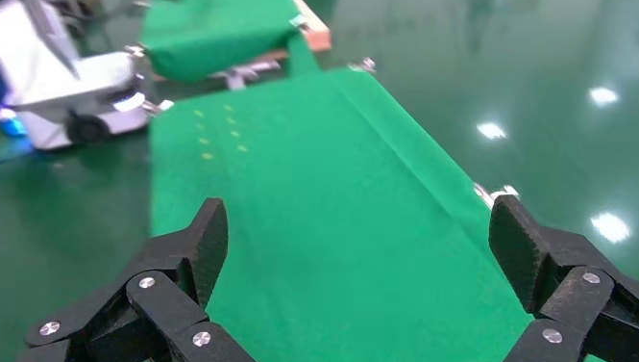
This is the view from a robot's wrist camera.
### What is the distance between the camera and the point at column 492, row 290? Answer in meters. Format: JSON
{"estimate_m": 0.553}

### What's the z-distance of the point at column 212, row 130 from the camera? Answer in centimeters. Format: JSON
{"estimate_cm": 93.9}

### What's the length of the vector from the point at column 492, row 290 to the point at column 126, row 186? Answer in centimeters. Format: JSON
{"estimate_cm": 139.0}

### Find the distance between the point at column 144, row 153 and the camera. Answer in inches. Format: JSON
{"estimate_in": 67.3}

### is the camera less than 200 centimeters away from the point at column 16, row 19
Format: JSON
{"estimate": true}

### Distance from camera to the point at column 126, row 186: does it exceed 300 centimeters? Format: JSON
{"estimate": false}

